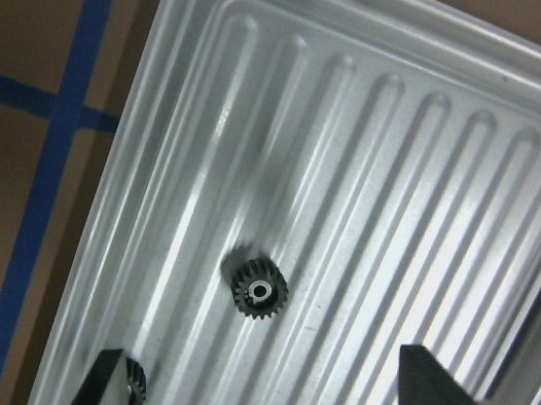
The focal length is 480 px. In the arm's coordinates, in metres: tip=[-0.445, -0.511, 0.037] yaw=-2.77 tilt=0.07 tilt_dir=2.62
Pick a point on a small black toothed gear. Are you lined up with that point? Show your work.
Small black toothed gear: pixel (259, 290)
Going straight down, the gripper lands at: (249, 315)
Offset right in the picture ≈ 0.003 m
Offset up in the picture ≈ 0.014 m
Picture right, in the arm's axes = (cos(yaw), sin(yaw)) = (cos(-2.77), sin(-2.77)) = (-0.932, -0.363)
Picture up, in the arm's axes = (-sin(yaw), cos(yaw)) = (0.363, -0.932)
Move = offset right × picture right + offset up × picture up = 0.003 × (-0.932, -0.363) + 0.014 × (0.363, -0.932) = (0.002, -0.014) m
Target = tip + move = (-0.445, -0.511) + (0.002, -0.014) = (-0.443, -0.525) m
Distance to move = √(0.002² + (-0.014)²) = 0.014 m
Lined up (within 0.02 m)? 0.014 < 0.02, so yes
